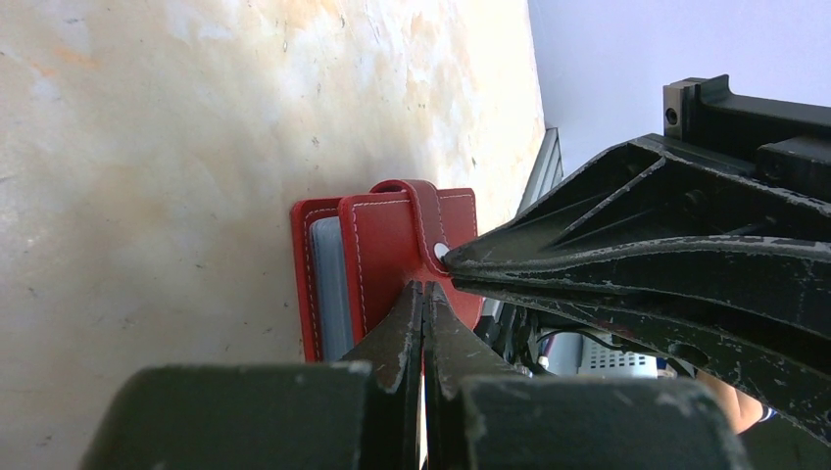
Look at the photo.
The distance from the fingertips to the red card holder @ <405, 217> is 2.6 centimeters.
